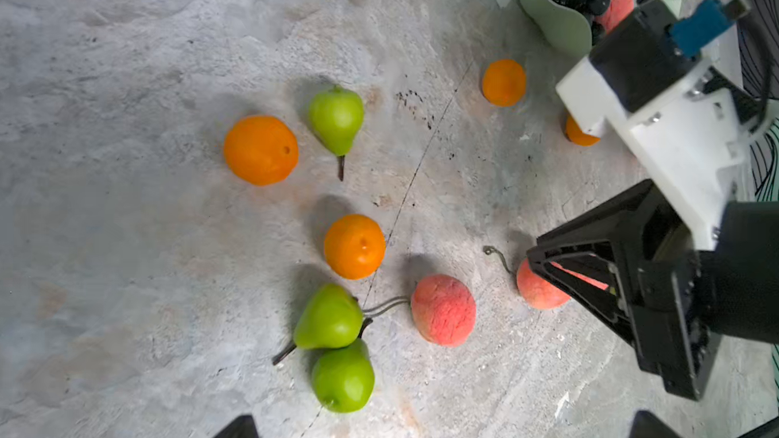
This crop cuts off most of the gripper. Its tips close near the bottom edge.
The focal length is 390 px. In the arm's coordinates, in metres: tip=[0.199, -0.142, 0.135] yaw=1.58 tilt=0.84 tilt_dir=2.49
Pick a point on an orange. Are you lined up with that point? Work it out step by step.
Orange: at (260, 143)
Spot straight below the gripper: (298, 353)
Gap right in the image ≈ -0.028 m
Gap up in the image ≈ 0.091 m
Image right, in the arm's axes = (cos(yaw), sin(yaw)) = (cos(1.58), sin(1.58)) = (-0.009, 1.000)
Image up, in the arm's axes = (-sin(yaw), cos(yaw)) = (-1.000, -0.009)
Move = gap right × image right + gap up × image up = -0.028 × (-0.009, 1.000) + 0.091 × (-1.000, -0.009) = (-0.091, -0.029) m
Target = tip + move = (0.199, -0.142) + (-0.091, -0.029) = (0.108, -0.171) m
Distance to move = √((-0.091)² + (-0.029)²) = 0.096 m
Lined up (within 0.02 m)? 0.096 ≥ 0.02, so no
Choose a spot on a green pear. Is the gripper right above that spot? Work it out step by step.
Green pear: at (344, 370)
Spot straight below the gripper: (298, 353)
Gap right in the image ≈ 0.016 m
Gap up in the image ≈ -0.006 m
Image right, in the arm's axes = (cos(yaw), sin(yaw)) = (cos(1.58), sin(1.58)) = (-0.009, 1.000)
Image up, in the arm's axes = (-sin(yaw), cos(yaw)) = (-1.000, -0.009)
Move = gap right × image right + gap up × image up = 0.016 × (-0.009, 1.000) + (-0.006) × (-1.000, -0.009) = (0.006, 0.016) m
Target = tip + move = (0.199, -0.142) + (0.006, 0.016) = (0.205, -0.126) m
Distance to move = √(0.006² + 0.016²) = 0.017 m
Lined up (within 0.02 m)? 0.017 < 0.02, so yes
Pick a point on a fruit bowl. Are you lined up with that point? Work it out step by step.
Fruit bowl: at (562, 23)
Spot straight below the gripper: (298, 353)
Gap right in the image ≈ 0.171 m
Gap up in the image ≈ 0.212 m
Image right, in the arm's axes = (cos(yaw), sin(yaw)) = (cos(1.58), sin(1.58)) = (-0.009, 1.000)
Image up, in the arm's axes = (-sin(yaw), cos(yaw)) = (-1.000, -0.009)
Move = gap right × image right + gap up × image up = 0.171 × (-0.009, 1.000) + 0.212 × (-1.000, -0.009) = (-0.214, 0.169) m
Target = tip + move = (0.199, -0.142) + (-0.214, 0.169) = (-0.015, 0.027) m
Distance to move = √((-0.214)² + 0.169²) = 0.273 m
Lined up (within 0.02 m)? 0.273 ≥ 0.02, so no
